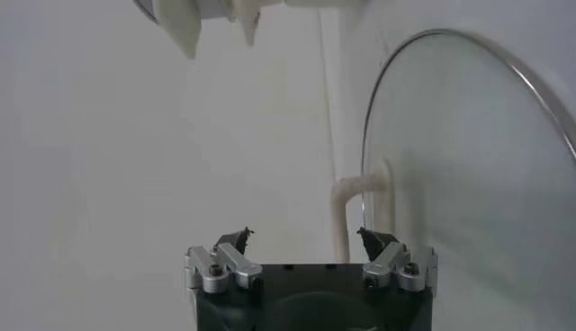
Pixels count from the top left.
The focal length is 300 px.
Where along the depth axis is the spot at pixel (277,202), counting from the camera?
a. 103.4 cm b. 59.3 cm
b. 59.3 cm
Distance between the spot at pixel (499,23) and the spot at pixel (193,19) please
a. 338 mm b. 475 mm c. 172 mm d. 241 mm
d. 241 mm
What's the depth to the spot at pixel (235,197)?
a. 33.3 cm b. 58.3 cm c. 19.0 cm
b. 58.3 cm
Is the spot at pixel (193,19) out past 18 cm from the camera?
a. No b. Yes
b. Yes
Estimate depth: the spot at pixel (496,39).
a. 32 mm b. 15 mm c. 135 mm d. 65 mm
c. 135 mm
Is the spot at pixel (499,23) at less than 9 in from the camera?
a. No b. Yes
b. Yes
